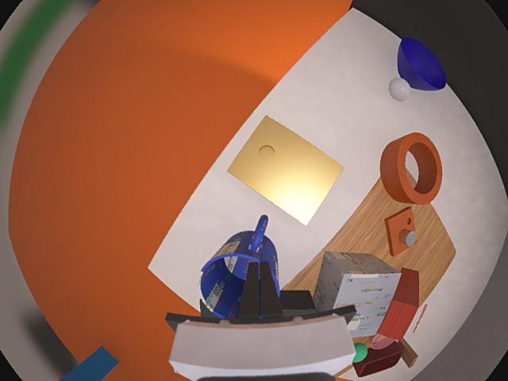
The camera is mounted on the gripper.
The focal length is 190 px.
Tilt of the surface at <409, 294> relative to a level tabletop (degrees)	90
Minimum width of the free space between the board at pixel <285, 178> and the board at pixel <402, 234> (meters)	0.110
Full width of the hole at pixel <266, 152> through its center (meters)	0.022
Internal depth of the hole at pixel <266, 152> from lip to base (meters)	0.011
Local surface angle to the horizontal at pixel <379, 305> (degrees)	0
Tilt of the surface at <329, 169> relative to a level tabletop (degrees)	0
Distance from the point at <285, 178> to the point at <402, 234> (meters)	0.208
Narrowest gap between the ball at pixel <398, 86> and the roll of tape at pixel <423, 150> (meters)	0.066
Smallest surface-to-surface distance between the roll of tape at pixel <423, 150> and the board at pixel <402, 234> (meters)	0.007
